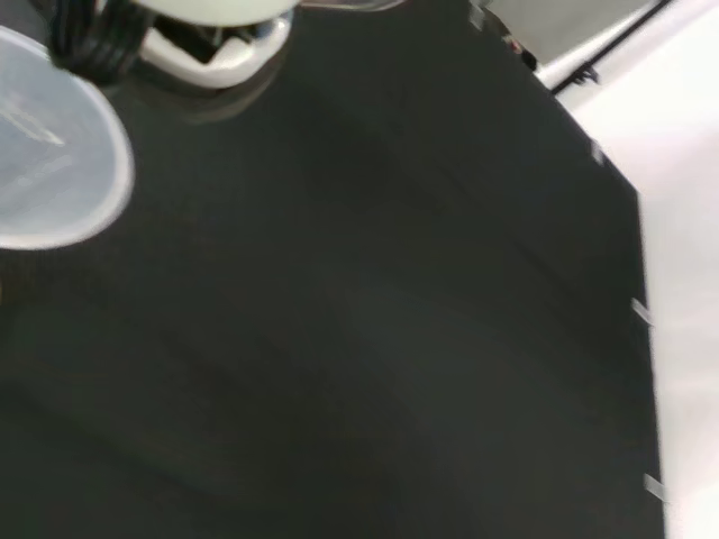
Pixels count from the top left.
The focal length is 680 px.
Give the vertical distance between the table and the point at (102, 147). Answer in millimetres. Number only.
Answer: 139
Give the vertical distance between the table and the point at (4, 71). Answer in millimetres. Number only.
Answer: 114
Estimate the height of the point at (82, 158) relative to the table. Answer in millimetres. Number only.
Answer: 129
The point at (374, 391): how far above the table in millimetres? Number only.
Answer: 0
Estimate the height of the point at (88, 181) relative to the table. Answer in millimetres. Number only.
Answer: 135
